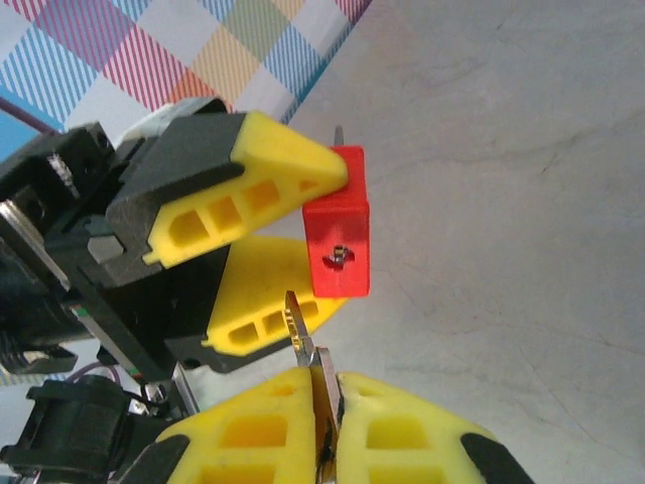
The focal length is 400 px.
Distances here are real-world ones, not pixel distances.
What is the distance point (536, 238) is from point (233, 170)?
236 mm

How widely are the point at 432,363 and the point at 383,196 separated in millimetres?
181

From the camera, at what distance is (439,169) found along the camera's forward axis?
0.36m

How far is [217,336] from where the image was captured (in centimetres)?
14.0

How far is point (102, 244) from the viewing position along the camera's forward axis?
0.350 ft

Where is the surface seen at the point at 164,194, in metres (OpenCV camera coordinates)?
(-0.041, -0.013, 0.106)

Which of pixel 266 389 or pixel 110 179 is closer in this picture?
pixel 266 389

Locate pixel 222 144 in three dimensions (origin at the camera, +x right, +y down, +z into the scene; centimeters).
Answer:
(-2.8, -2.9, 11.6)

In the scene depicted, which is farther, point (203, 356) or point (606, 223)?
point (606, 223)

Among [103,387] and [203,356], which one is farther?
[103,387]

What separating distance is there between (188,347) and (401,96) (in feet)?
1.35

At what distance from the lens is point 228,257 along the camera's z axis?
16.7 cm

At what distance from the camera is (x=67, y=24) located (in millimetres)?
520

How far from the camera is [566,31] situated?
0.34 metres

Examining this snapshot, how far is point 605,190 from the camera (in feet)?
0.83

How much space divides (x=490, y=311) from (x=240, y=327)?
0.19 metres

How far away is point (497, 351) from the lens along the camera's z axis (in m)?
0.25

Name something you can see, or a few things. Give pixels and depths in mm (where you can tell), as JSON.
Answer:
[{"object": "key", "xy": [300, 332]}, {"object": "keyhole", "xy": [341, 257], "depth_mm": 131}]
